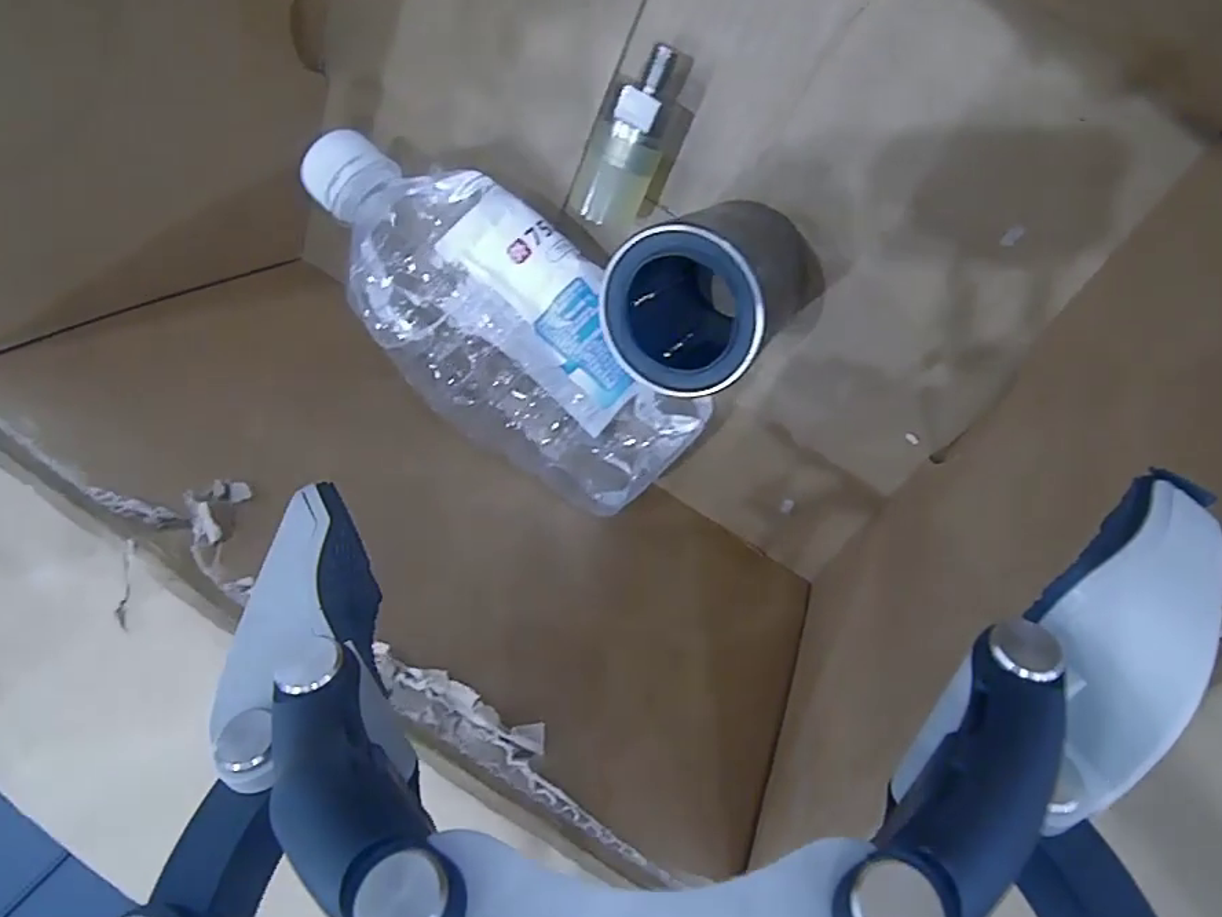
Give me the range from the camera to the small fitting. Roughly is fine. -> 243 millimeters
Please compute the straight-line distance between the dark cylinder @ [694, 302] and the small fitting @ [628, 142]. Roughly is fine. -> 66 millimeters
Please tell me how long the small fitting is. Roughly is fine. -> 73 millimeters
